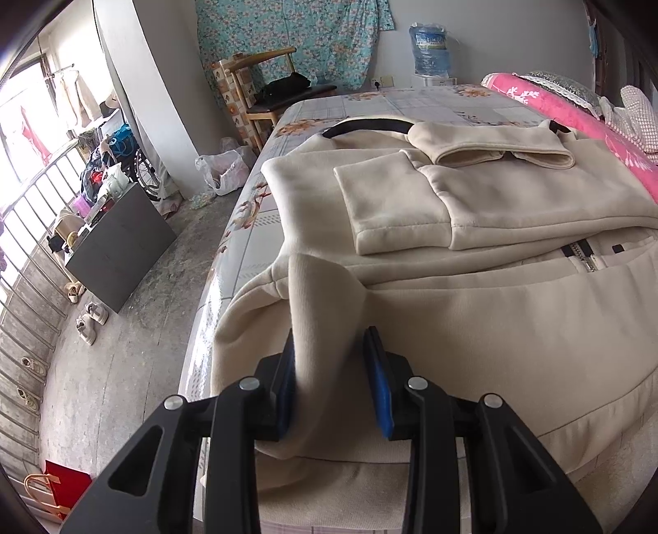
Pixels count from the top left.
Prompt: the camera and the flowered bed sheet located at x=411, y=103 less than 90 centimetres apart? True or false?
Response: True.

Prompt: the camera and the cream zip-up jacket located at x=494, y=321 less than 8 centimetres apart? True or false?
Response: False.

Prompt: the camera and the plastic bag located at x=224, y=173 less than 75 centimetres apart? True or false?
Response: False.

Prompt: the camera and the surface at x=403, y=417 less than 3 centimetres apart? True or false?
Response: False.

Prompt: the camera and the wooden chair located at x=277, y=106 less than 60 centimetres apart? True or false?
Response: False.

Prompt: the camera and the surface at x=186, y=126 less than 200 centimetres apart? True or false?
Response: True.

